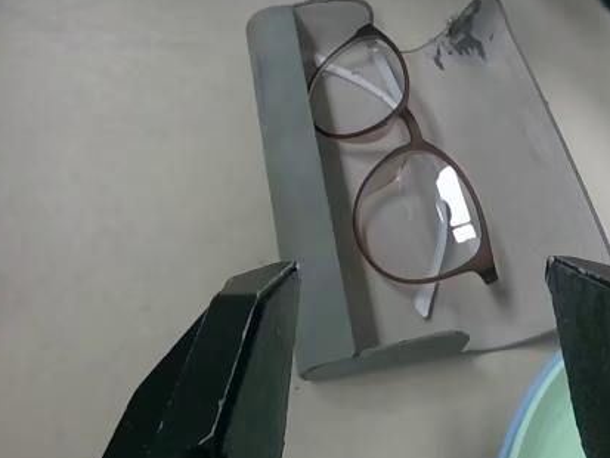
1. The point at (204, 334) and the point at (359, 149): which of them is farther from the lens? Answer in a sentence.
The point at (359, 149) is the more distant one.
2. Report the depth value at the point at (491, 52). Tell me briefly.
About 0.272 metres from the camera.
3. Looking at this photo, what's the depth of the point at (262, 393)? Tell me briefly.
Somewhere near 0.075 metres.
